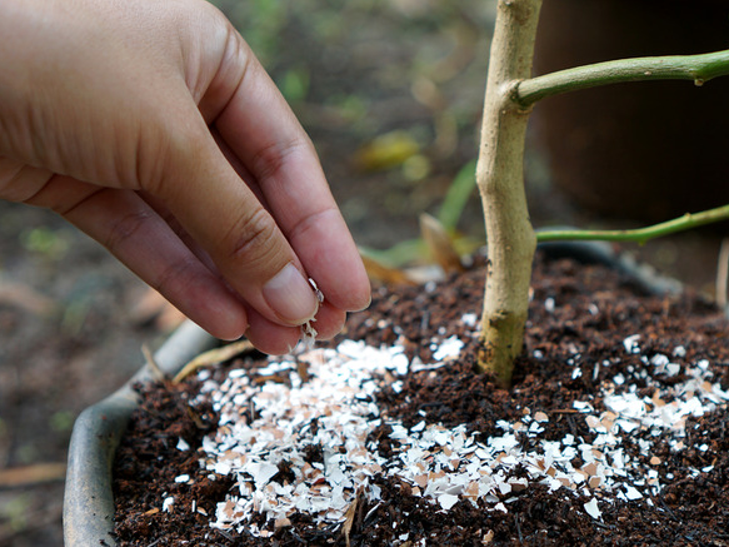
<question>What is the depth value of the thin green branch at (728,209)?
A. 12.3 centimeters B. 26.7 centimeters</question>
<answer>B.</answer>
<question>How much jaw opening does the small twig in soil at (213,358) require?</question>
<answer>0.5 centimeters</answer>
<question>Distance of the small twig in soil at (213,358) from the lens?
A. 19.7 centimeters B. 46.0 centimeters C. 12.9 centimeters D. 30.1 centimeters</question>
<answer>D.</answer>
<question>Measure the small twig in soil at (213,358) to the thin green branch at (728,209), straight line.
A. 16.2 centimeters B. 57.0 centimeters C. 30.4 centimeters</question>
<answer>A.</answer>
